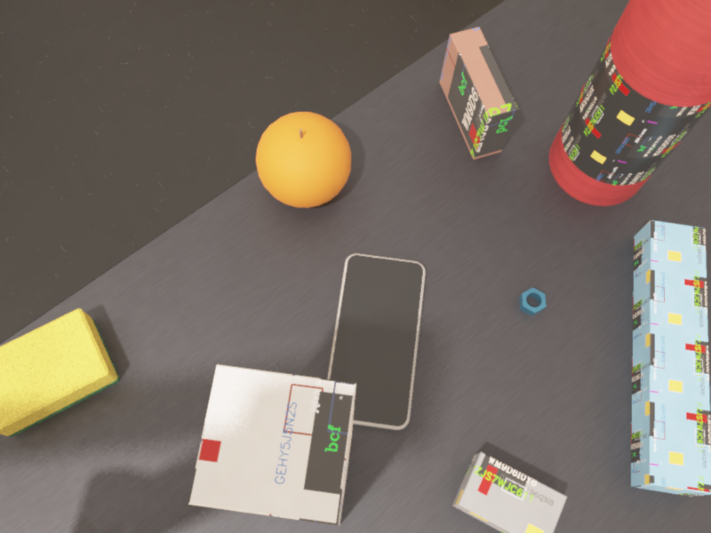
camera range to the phone at (x=379, y=337) = 0.559 m
distance from camera to the box at (x=275, y=445) = 0.330 m
the nut at (x=537, y=296) camera range = 0.576 m
the surface at (x=46, y=169) depth (from camera) = 1.635 m
